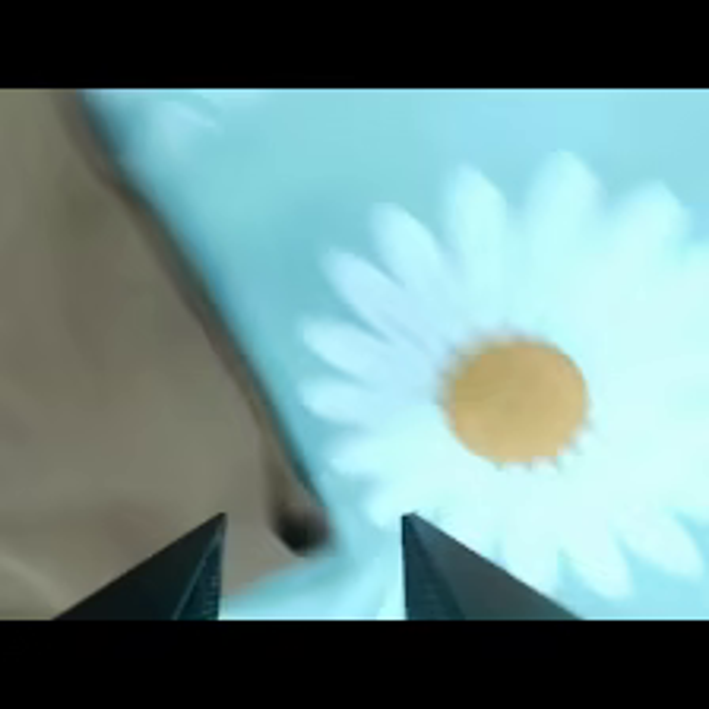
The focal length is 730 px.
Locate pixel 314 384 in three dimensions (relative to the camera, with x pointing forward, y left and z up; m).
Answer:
(0.228, -0.002, 0.003)

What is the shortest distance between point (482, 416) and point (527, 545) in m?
0.045

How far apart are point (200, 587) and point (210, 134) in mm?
125

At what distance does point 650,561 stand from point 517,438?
0.050 meters

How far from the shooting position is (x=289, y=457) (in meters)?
0.244

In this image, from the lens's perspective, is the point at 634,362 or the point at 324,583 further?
the point at 324,583

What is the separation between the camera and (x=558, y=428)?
198 mm

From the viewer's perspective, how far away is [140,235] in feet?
0.756

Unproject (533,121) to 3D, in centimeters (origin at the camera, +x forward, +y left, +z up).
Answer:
(16.8, -5.2, 6.3)

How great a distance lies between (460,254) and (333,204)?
0.123 feet

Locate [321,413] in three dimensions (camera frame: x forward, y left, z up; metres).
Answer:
(0.231, -0.004, -0.006)

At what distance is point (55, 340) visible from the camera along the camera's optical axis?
261 millimetres

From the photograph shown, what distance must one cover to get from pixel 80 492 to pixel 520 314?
0.182m

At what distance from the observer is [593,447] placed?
0.643 ft

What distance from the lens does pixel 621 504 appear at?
200 mm

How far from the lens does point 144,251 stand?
0.763ft

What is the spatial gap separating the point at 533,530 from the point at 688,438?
5.3 cm

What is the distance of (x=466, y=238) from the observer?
0.187 m

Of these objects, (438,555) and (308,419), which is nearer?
(438,555)

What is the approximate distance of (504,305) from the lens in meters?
0.190
